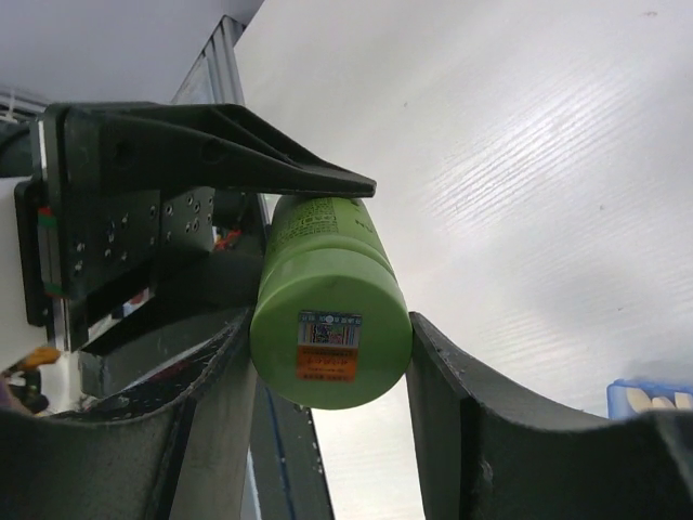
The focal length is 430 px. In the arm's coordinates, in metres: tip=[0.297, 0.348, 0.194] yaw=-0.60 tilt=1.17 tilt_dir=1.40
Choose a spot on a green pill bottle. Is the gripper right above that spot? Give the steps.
Green pill bottle: at (330, 327)
Going straight down, the gripper lands at: (531, 319)
Offset right in the image ≈ 0.018 m (as if seen from straight overhead; perspective puts the point's pixel left of the landing spot)
Offset up in the image ≈ -0.002 m
Image right, in the arm's axes = (cos(yaw), sin(yaw)) = (cos(-0.60), sin(-0.60)) = (0.825, -0.565)
Image up, in the arm's axes = (-sin(yaw), cos(yaw)) = (0.565, 0.825)
Move = offset right × image right + offset up × image up = 0.018 × (0.825, -0.565) + (-0.002) × (0.565, 0.825) = (0.014, -0.012) m
Target = tip + move = (0.297, 0.348) + (0.014, -0.012) = (0.311, 0.336) m
Length of the move = √(0.014² + (-0.012)²) = 0.018 m
Lined up (within 0.02 m)? 0.018 < 0.02, so yes
